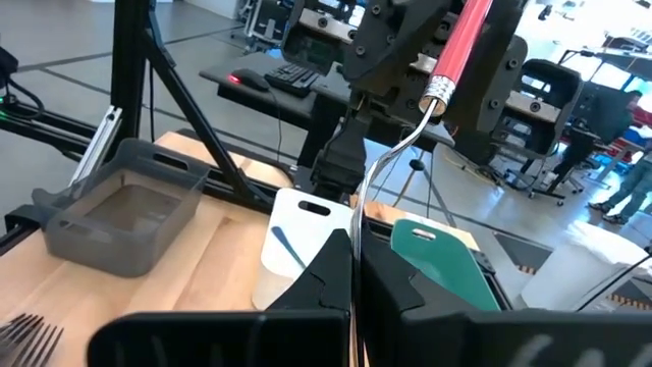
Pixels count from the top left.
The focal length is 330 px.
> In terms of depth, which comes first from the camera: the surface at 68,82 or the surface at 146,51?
surface at 146,51
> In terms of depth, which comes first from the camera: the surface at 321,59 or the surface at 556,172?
surface at 321,59
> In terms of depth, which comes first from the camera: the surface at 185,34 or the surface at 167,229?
surface at 167,229
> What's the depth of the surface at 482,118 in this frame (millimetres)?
187
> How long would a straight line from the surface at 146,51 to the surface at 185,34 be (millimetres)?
4626
